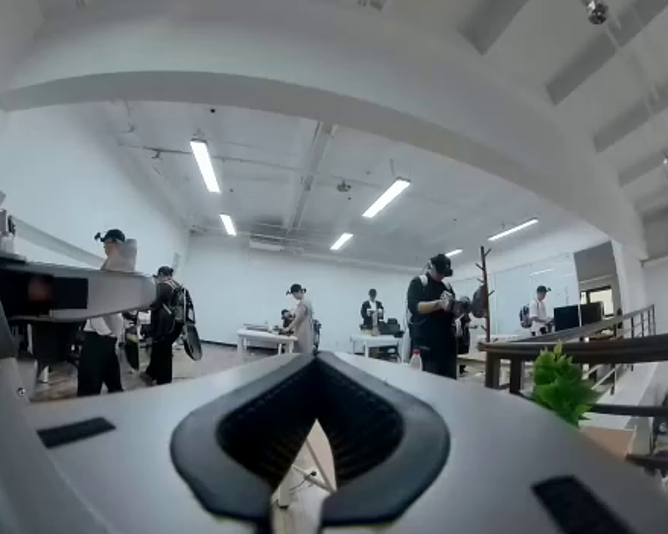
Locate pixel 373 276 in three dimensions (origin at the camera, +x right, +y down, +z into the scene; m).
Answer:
(1.150, 0.272, 6.675)

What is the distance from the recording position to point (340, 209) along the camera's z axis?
5082mm

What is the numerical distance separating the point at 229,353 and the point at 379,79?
546.4cm

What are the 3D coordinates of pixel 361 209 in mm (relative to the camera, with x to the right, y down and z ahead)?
(630, -1298, 5063)

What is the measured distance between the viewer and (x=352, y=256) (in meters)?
6.463

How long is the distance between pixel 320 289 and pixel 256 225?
2444 mm

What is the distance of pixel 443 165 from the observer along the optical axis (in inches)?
134.63

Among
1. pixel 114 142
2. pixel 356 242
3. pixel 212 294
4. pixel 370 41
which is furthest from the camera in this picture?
pixel 356 242

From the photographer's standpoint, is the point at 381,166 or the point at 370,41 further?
the point at 381,166

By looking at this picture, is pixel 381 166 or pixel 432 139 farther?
pixel 381 166

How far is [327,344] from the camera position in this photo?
6.084 m

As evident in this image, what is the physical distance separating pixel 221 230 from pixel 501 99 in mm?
6261

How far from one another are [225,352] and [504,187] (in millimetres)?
6876

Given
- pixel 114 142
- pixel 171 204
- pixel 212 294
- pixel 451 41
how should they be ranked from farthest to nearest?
pixel 212 294
pixel 171 204
pixel 114 142
pixel 451 41

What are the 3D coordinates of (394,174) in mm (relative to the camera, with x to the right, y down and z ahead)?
(1081, -1598, 3752)

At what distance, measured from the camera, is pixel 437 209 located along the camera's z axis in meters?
4.894

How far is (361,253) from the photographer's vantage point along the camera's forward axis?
21.449ft

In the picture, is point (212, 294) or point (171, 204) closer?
point (171, 204)

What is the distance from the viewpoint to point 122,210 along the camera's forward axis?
2.671 meters

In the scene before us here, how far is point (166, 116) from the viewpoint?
2.177 m

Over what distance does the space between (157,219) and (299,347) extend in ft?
12.142

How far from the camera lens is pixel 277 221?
5.584 m

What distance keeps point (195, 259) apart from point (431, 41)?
21.305 ft
